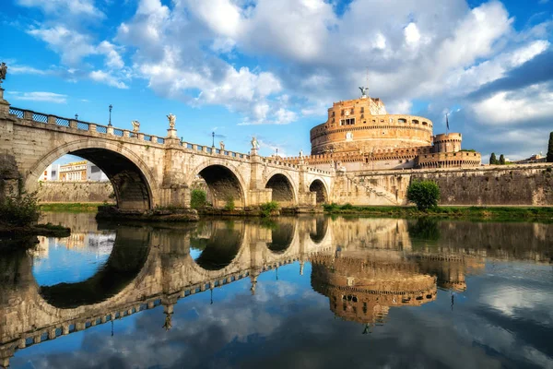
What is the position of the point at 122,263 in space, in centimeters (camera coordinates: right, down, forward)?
(-554, 283, 1294)

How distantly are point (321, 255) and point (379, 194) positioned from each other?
158 ft

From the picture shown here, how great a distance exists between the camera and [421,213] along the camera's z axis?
45.3 metres

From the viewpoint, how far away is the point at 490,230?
2666 centimetres

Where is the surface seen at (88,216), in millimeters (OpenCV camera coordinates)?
(-21544, 3635, 41219)

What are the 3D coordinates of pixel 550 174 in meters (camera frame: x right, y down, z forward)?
(37.95, -1.34, 49.91)

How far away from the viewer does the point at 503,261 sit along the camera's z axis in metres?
13.9

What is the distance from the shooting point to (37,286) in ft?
31.3

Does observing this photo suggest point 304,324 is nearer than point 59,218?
Yes

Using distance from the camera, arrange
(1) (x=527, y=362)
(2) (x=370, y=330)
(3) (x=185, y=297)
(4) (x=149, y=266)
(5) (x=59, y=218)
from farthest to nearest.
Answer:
(5) (x=59, y=218), (4) (x=149, y=266), (3) (x=185, y=297), (2) (x=370, y=330), (1) (x=527, y=362)

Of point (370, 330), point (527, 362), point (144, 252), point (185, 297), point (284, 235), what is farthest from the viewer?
point (284, 235)

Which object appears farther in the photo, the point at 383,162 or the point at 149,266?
the point at 383,162

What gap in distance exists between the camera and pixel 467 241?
65.6 feet

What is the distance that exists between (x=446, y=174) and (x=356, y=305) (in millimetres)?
56162

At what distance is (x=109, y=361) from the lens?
561cm

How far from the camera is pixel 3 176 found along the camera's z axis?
59.2 feet

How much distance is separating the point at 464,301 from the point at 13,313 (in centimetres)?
1004

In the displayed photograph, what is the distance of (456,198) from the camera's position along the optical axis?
184ft

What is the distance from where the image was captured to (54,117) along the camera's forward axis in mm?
22312

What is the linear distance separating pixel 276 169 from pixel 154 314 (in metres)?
39.8

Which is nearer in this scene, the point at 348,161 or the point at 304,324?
the point at 304,324

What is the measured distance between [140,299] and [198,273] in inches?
115

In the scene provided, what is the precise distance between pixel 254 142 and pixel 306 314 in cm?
3597
